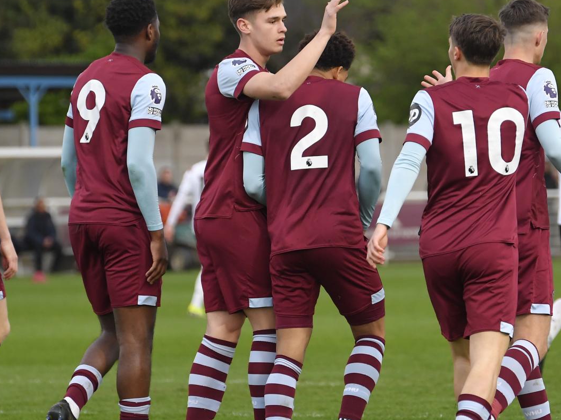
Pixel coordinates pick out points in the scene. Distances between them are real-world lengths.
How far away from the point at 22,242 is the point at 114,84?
41669 millimetres

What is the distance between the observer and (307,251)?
38.4 feet

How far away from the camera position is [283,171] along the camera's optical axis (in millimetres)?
11798

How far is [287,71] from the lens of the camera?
449 inches

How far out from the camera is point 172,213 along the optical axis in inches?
1247

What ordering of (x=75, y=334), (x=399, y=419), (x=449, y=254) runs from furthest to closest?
(x=75, y=334), (x=399, y=419), (x=449, y=254)

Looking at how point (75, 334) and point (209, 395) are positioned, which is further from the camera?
point (75, 334)

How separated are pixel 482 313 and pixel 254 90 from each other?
138 cm

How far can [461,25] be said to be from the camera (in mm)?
11766

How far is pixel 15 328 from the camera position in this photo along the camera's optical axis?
102 ft

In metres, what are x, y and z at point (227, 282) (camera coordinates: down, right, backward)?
(0.33, -0.24, -12.21)

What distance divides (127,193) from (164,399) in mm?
6250

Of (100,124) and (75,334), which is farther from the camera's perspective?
(75,334)

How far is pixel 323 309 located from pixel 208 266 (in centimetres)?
2470

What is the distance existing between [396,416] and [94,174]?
172 inches

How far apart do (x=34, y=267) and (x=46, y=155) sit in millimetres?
4186

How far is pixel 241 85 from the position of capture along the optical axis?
11.8 meters

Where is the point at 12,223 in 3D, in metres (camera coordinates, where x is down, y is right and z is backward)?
(0.29, -5.66, -57.39)

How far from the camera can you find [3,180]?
59.9 metres

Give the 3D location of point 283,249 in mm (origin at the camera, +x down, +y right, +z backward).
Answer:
(173, 12, -11758)

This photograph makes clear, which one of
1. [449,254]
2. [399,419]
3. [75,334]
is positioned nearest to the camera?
[449,254]

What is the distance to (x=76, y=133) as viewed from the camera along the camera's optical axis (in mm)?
12771

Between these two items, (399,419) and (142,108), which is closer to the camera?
(142,108)
